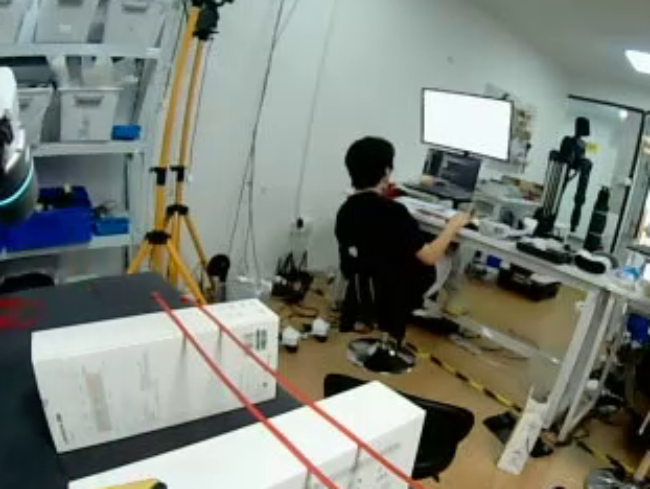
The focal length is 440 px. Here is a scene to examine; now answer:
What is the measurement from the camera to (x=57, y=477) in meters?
0.334

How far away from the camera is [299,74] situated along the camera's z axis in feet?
9.344

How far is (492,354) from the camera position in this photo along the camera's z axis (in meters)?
2.399

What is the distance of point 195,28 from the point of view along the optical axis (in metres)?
1.797

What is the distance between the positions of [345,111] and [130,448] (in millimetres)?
3050

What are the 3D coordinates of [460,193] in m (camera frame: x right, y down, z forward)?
(0.759, -0.301, 2.411)

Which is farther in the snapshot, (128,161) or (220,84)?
(220,84)

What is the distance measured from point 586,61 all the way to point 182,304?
17.301 ft

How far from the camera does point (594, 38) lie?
3465 millimetres

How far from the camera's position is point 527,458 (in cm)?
150.2

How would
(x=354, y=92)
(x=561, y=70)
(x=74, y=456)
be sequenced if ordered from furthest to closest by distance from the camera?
(x=561, y=70), (x=354, y=92), (x=74, y=456)

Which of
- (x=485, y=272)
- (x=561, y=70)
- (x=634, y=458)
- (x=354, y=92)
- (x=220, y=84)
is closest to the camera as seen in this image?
(x=634, y=458)

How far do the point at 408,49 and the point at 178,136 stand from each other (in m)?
1.991

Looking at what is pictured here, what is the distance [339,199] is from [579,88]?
4260 mm

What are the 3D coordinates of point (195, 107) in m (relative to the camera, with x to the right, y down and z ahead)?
(-0.792, -0.815, 2.468)

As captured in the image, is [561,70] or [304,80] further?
[561,70]

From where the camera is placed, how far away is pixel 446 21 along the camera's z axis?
11.478 ft

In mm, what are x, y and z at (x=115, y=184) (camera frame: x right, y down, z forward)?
(-1185, -356, 2272)

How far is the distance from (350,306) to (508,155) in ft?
3.980

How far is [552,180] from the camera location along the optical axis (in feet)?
11.752

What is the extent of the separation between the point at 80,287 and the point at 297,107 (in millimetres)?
2393

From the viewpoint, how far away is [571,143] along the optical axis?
351.6 cm

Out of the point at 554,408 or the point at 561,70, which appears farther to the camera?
the point at 561,70
